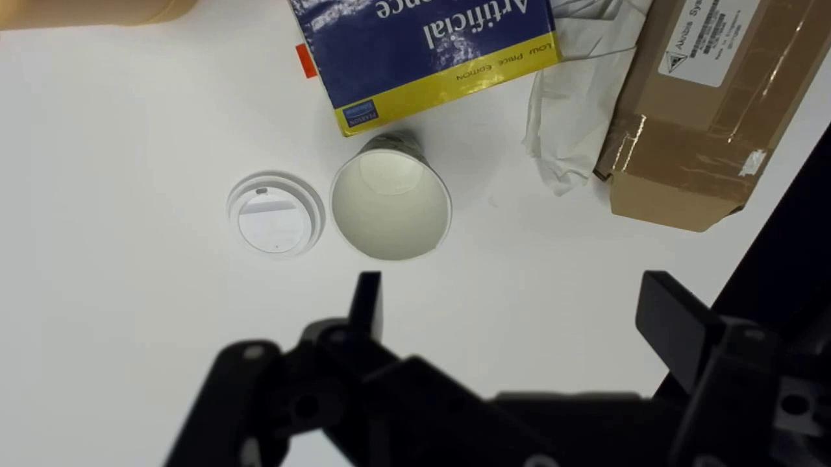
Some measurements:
Input: Swinging the camera left or right would put the white lid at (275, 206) farther from the centre of view. Which is it?
Output: right
Input: If the white lid were pushed directly away from the centre of the photo, which way would it move in the image, left or right?
Output: left
